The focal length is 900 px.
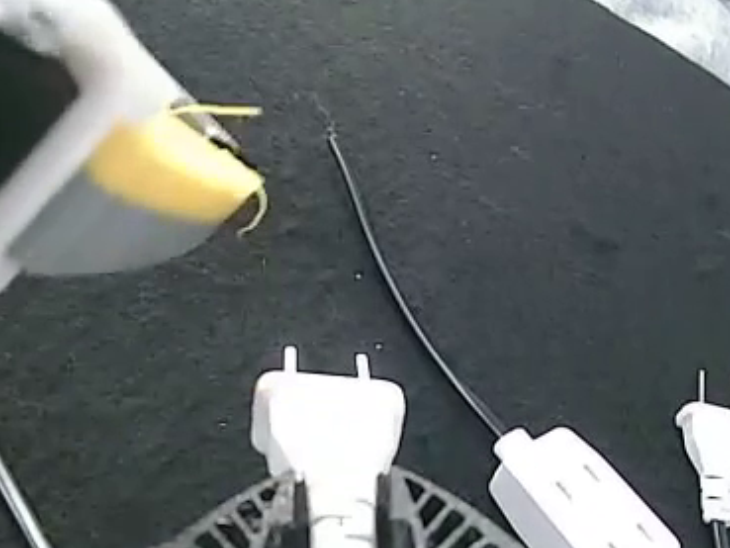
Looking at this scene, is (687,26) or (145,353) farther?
(687,26)

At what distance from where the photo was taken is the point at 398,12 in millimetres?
386

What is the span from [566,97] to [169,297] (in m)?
0.199

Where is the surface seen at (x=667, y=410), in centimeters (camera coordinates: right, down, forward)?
(9.9, 4.5, 29.0)

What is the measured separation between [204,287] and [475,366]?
3.44 inches

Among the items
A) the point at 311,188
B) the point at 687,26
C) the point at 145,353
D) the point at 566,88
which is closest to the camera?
the point at 145,353

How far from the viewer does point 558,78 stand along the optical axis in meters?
0.388

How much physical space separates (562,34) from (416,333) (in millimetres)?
192

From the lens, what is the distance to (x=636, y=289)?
32.2cm

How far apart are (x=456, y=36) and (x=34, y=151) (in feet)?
0.976

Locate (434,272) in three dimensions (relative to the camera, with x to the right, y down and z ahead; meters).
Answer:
(0.023, -0.001, 0.302)

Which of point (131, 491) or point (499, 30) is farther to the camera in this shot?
point (499, 30)

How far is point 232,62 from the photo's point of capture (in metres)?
0.340

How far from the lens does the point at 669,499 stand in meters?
0.268

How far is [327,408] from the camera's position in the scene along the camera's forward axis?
13.6 cm

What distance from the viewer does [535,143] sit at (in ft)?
1.172

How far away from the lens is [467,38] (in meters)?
0.388

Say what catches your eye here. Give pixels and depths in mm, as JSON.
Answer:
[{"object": "white plug", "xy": [329, 432], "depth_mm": 133}]
